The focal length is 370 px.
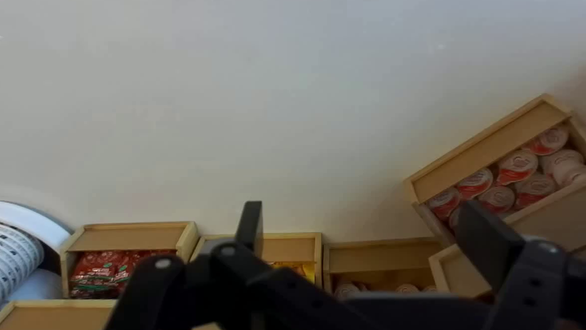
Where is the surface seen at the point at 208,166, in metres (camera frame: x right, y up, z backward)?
(-0.107, -0.002, -0.464)

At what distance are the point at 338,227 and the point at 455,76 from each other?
234 mm

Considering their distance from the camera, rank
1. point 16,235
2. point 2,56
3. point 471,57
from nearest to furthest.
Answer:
1. point 471,57
2. point 2,56
3. point 16,235

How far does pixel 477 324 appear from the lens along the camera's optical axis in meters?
0.09

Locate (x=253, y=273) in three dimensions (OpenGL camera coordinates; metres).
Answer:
(-0.011, -0.030, -0.099)

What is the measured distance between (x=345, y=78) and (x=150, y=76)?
21.6 cm

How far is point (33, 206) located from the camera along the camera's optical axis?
1.744 ft

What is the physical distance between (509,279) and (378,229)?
0.40 metres

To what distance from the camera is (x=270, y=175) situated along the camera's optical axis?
46.0cm

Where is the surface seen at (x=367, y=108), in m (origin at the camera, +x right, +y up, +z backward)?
(0.081, 0.062, -0.402)

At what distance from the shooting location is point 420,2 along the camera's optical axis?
13.55 inches

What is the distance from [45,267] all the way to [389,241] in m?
0.51

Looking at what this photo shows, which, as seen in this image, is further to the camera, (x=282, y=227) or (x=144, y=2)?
(x=282, y=227)

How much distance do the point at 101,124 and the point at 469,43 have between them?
0.42m

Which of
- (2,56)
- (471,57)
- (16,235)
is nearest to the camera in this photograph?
(471,57)

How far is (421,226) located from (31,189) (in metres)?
0.54

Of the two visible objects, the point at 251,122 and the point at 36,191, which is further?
the point at 36,191

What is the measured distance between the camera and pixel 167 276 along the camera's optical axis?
0.10 meters

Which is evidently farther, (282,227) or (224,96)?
(282,227)

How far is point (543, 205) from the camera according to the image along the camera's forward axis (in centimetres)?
28.6

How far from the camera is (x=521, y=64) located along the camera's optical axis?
0.36 m

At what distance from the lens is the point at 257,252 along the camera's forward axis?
13.4 centimetres

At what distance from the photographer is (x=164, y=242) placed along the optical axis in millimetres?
495
